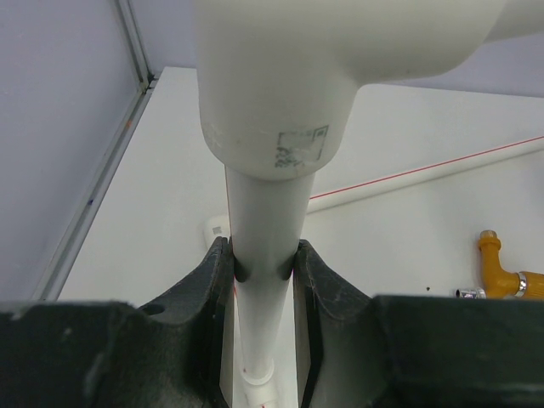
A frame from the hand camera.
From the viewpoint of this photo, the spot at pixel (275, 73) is 0.06 m away.
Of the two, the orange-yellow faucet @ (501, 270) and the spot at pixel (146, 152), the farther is the spot at pixel (146, 152).
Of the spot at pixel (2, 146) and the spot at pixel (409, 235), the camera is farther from the spot at pixel (409, 235).
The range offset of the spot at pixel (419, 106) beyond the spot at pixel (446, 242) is 0.17 m.
